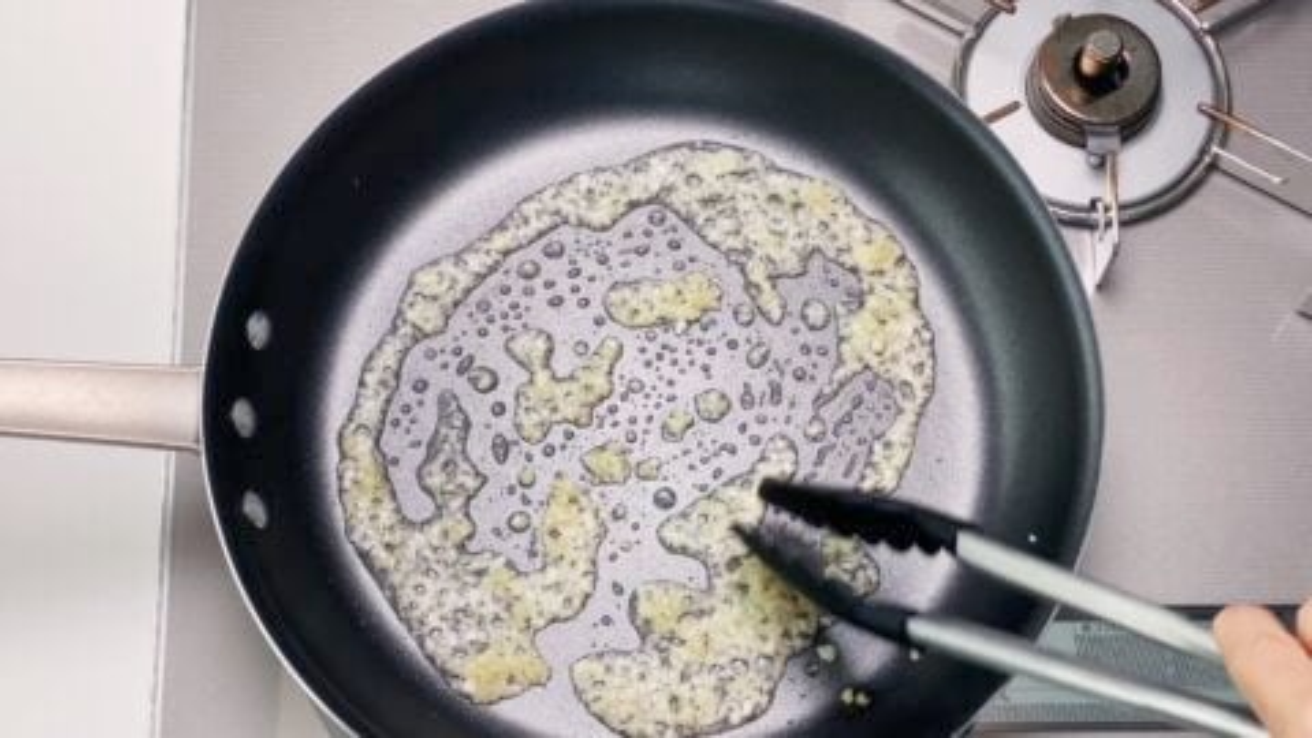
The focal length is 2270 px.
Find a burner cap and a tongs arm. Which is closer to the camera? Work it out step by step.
Burner cap: at (1094, 77), depth ~ 81.5 cm
Tongs arm: at (985, 558), depth ~ 69.3 cm
Comparison: 69.3 < 81.5
Answer: tongs arm
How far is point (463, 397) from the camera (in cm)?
81.8
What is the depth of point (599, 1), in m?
0.823
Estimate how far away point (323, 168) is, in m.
0.807
